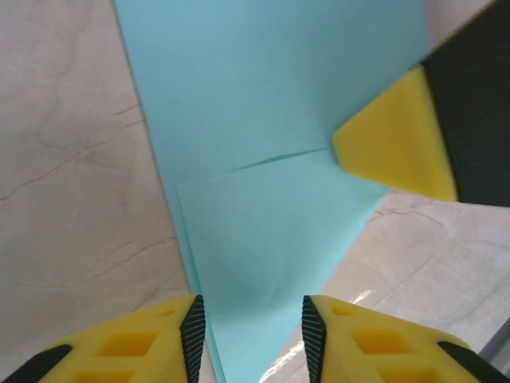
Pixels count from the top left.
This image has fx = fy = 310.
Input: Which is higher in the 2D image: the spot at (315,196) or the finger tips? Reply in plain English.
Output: The spot at (315,196) is higher in the 2D image.
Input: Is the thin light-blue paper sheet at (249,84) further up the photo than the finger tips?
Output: Yes.
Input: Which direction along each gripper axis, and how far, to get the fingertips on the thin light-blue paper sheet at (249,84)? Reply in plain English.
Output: The thin light-blue paper sheet at (249,84) is 0.1 cm to the left, 5.8 cm up and 4.8 cm forward.
